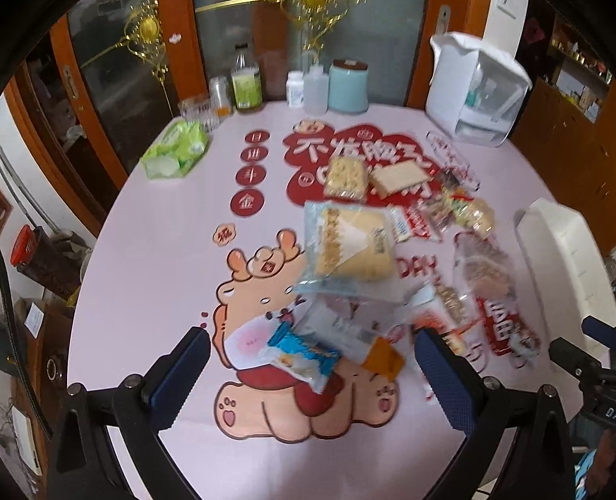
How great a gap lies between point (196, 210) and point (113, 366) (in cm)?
27.7

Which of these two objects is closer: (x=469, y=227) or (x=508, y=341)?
(x=508, y=341)

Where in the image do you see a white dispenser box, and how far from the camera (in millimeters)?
(474, 95), 418 millimeters

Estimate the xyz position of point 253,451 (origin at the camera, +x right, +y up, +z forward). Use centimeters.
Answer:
(-5.9, -21.4, 19.0)

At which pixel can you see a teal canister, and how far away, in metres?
(348, 86), 0.487 metres

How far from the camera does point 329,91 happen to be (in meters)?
0.516

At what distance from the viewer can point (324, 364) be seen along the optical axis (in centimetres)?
23.1

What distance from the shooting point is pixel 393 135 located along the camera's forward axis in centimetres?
50.1

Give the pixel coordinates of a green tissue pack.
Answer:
(176, 150)

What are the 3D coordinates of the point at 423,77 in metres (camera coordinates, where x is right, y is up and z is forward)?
(0.338, 0.513, 0.526)

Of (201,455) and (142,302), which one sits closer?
(201,455)

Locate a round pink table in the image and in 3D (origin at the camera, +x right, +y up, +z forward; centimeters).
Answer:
(160, 237), at (-23.4, 2.2, 33.9)

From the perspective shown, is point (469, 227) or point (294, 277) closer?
point (294, 277)

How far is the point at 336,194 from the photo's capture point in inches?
14.25

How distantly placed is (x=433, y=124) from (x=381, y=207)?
1.377ft

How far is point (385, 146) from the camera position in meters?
0.472

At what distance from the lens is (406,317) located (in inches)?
9.23

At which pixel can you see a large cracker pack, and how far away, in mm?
(351,245), 300 mm

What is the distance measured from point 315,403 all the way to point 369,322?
114 millimetres

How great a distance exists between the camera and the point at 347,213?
333mm

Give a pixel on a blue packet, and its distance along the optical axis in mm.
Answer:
(303,354), 232 mm

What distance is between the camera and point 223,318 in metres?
0.274

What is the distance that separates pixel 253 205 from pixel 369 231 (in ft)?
0.594
